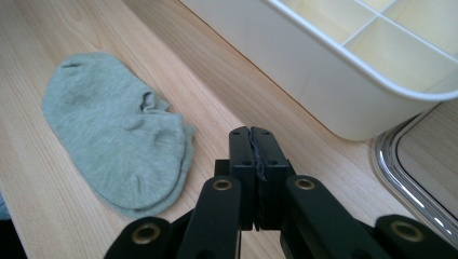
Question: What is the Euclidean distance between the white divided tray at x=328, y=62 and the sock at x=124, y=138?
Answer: 14.9 centimeters

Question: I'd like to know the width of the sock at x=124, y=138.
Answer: 8.0 centimeters

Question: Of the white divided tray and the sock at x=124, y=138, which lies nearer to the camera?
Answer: the white divided tray

